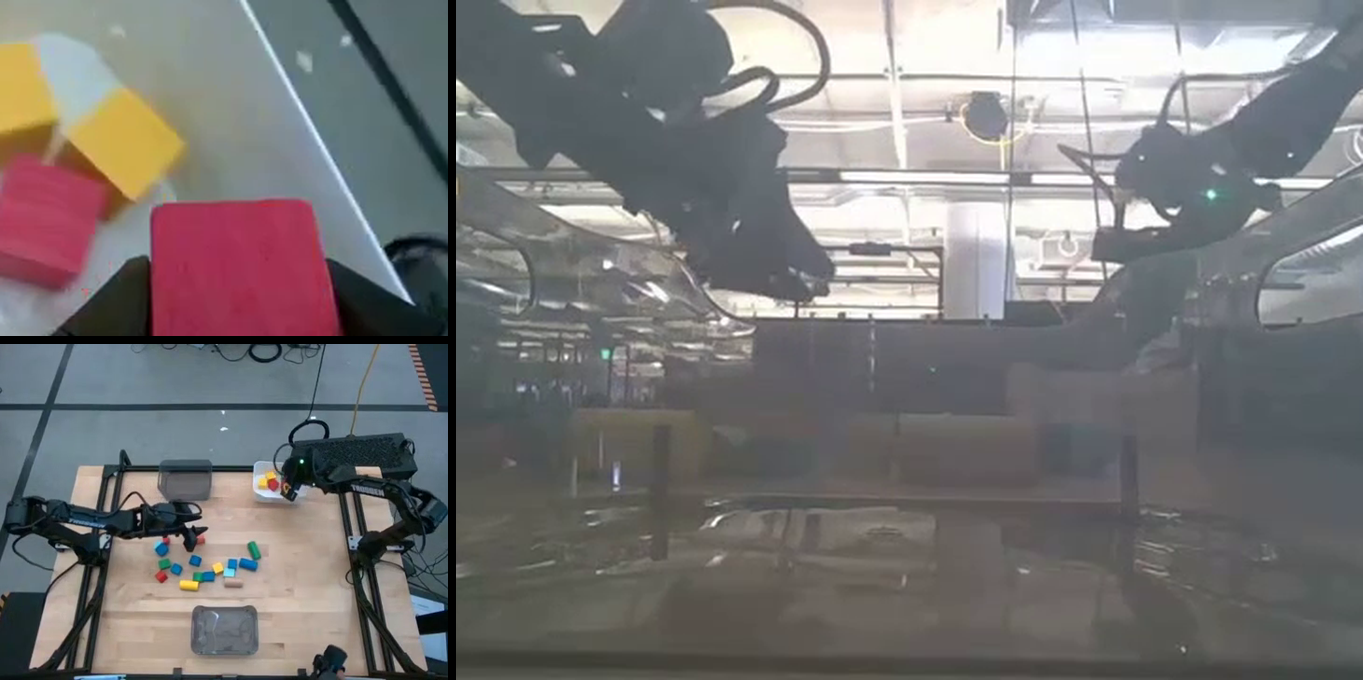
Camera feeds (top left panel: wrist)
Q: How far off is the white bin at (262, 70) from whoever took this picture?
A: 6.0 in
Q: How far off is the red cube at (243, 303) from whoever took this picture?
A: 3.3 in
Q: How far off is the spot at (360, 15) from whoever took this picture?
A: 64.1 in
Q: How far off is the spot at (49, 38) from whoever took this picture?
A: 8.3 in
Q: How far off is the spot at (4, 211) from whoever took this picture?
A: 5.9 in
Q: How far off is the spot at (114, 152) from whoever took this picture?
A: 6.8 in
